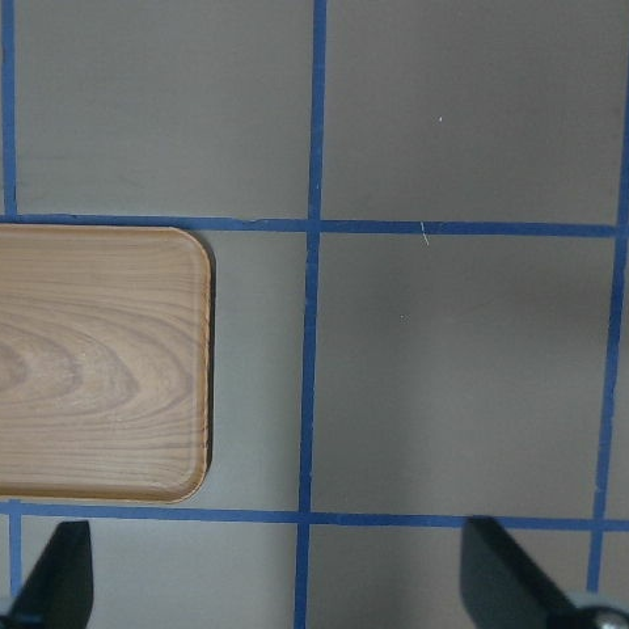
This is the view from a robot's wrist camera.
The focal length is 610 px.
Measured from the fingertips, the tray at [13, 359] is 38.9 cm away.
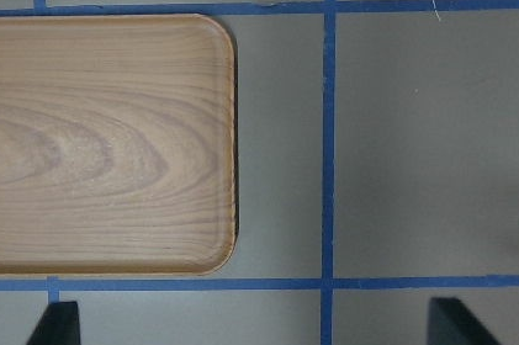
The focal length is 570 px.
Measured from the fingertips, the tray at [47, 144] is 36.8 cm away.
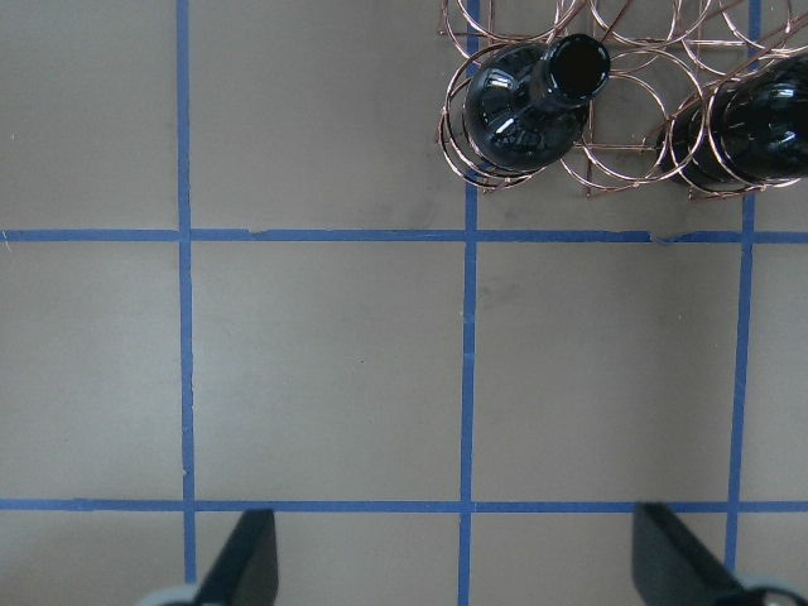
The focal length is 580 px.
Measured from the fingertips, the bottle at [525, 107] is 22.1 cm away.
